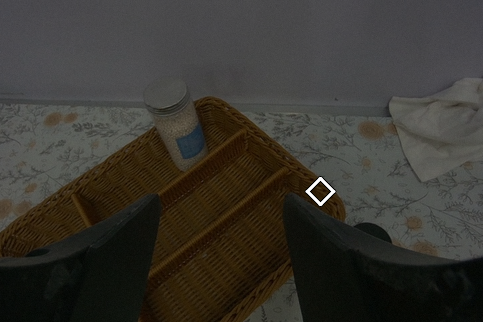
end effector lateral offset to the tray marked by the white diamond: right by 12.6 cm
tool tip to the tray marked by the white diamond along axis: 12.7 cm
